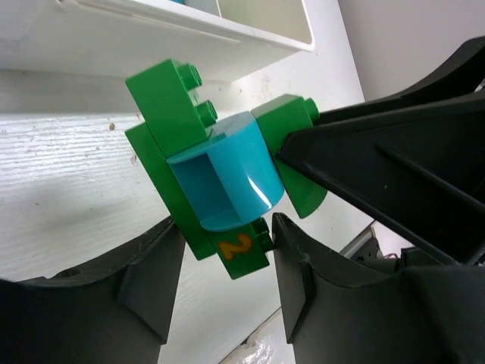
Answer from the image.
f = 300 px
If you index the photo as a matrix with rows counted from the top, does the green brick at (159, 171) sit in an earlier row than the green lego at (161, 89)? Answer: no
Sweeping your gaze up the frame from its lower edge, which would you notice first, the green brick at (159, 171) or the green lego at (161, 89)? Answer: the green brick
